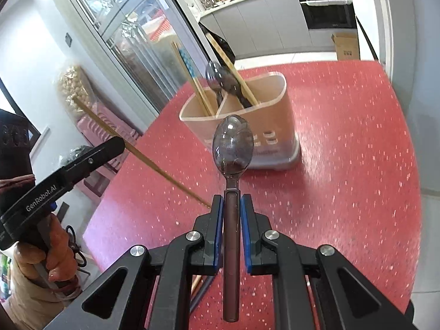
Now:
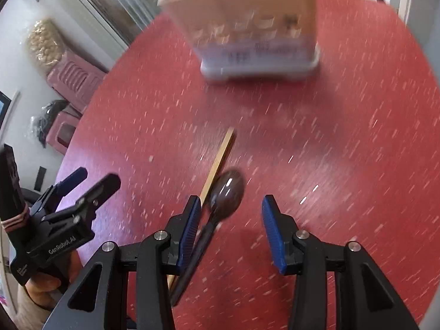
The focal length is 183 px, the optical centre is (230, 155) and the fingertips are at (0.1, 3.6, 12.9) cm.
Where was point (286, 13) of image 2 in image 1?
[265, 131]
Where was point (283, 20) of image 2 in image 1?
[263, 135]
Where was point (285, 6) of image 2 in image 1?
[264, 127]
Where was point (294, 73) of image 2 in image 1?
[279, 165]
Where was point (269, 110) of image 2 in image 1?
[259, 195]
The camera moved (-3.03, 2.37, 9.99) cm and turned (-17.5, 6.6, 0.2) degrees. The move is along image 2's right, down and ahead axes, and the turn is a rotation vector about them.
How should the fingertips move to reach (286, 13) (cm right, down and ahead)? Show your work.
Same point in image 1: (265, 131)
Lens distortion: too large to triangulate
Depth by eye ≈ 11.8 cm
Right of the camera ≈ 4.9 cm
Down from the camera ≈ -12.4 cm
From the fingertips = (right, down, depth) - fingertips = (4.9, -12.4, 11.8) - (0.1, 3.6, 12.9) = (4.8, -16.0, -1.1) cm
Between the fingers? no
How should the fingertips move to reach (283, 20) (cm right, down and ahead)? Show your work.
Same point in image 1: (263, 135)
Lens distortion: too large to triangulate
Depth by eye ≈ 12.6 cm
Right of the camera ≈ 4.7 cm
Down from the camera ≈ -12.1 cm
From the fingertips = (right, down, depth) - fingertips = (4.7, -12.1, 12.6) - (0.1, 3.6, 12.9) = (4.6, -15.7, -0.3) cm
Between the fingers? no
